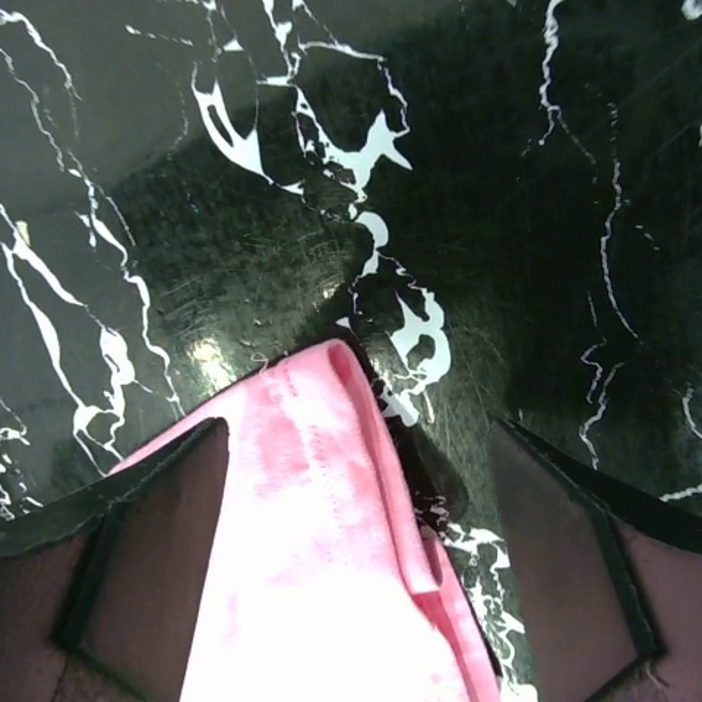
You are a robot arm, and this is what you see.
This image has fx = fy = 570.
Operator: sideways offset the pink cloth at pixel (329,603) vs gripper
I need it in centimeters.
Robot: Left: 0.9 centimetres.
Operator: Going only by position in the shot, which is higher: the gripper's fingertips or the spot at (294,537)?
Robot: The gripper's fingertips.
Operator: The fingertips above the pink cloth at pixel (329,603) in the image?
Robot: Yes.
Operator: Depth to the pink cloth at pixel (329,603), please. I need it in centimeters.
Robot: 18.3 centimetres.
